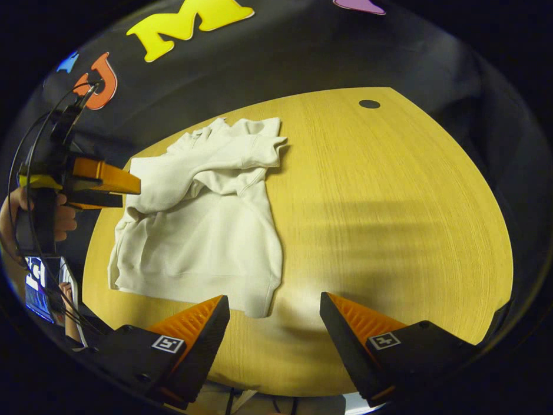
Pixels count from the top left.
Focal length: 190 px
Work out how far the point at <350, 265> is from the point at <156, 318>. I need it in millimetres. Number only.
324

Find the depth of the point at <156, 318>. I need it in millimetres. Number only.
218

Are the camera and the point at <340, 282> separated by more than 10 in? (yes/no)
no

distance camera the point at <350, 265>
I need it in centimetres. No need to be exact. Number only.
20

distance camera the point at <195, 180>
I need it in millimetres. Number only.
294

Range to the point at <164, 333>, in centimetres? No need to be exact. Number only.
7

